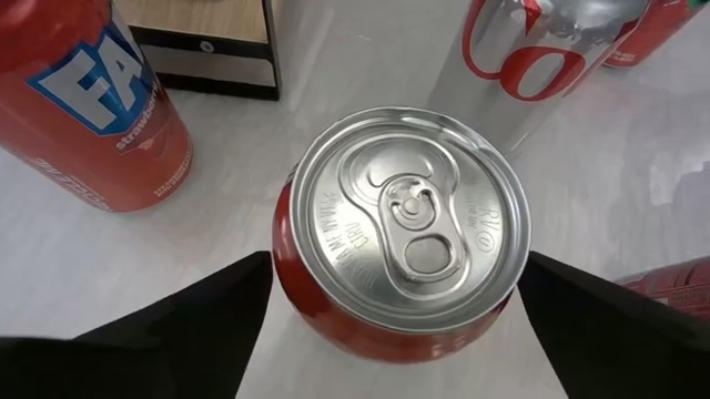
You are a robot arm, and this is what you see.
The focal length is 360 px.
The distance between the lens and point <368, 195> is 8.8 centimeters.
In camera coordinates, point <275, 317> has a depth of 18.3 centimeters.
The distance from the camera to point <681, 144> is 25.9 centimeters.
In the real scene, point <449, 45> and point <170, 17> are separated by 18.9 centimeters, point to point.
